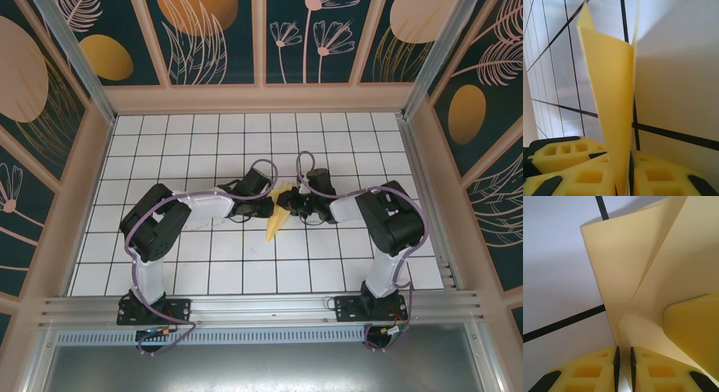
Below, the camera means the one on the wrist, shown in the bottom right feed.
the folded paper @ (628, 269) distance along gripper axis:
1.0 in
